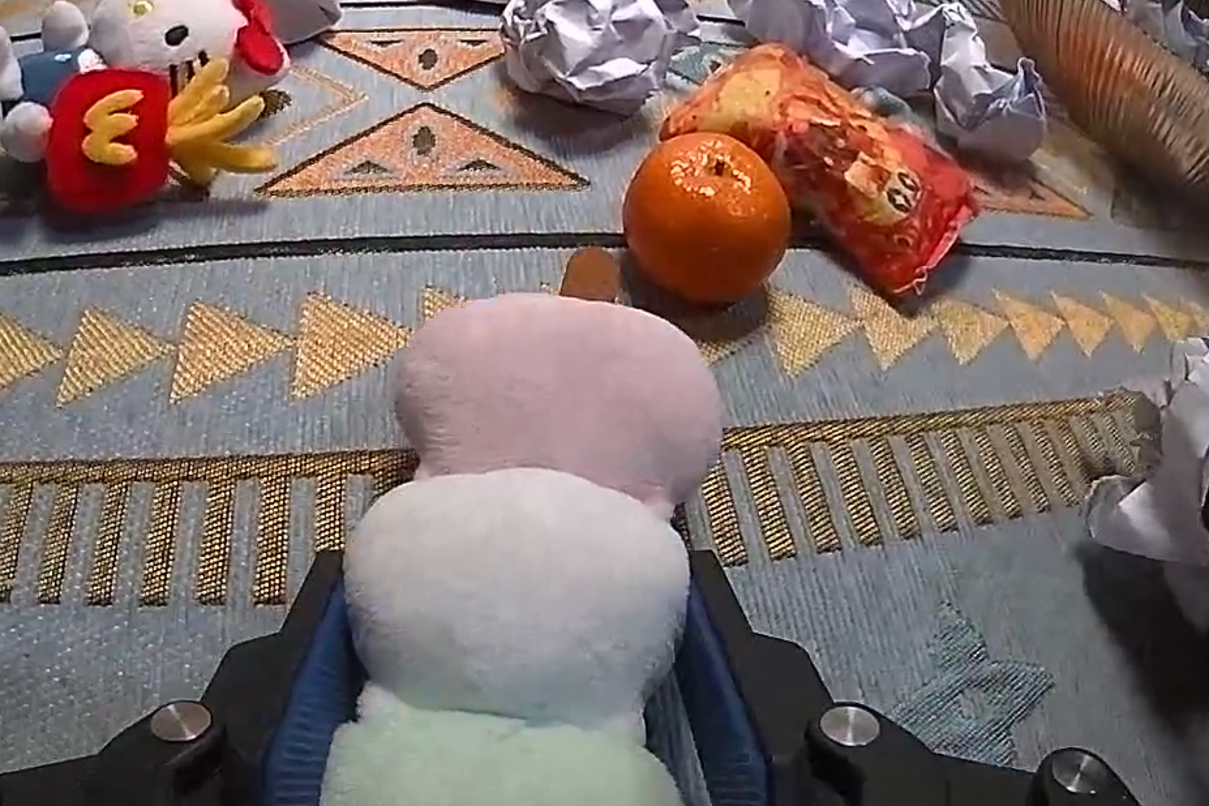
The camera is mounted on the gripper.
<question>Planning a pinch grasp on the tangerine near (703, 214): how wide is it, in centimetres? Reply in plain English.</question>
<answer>Edge to edge, the tangerine near (703, 214) spans 3.7 centimetres.</answer>
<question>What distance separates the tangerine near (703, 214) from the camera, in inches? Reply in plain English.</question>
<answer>The estimated depth of the tangerine near (703, 214) from the camera is 6.5 inches.</answer>
